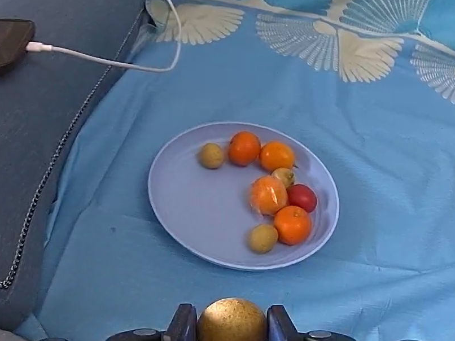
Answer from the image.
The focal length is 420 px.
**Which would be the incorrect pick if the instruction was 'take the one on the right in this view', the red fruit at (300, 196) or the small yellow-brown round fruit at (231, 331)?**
the small yellow-brown round fruit

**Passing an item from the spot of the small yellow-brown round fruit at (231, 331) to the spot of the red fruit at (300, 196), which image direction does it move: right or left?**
right

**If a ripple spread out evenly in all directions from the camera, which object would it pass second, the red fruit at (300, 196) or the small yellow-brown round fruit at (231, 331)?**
the red fruit

